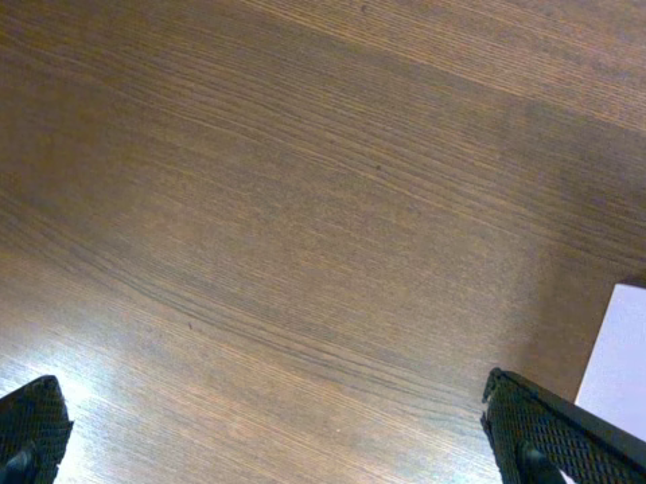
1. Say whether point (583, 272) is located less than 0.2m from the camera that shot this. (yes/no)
no
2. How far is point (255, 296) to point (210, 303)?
0.041m
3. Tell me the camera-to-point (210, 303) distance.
0.381m
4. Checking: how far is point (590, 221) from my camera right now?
0.365m
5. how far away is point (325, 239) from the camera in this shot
0.375m
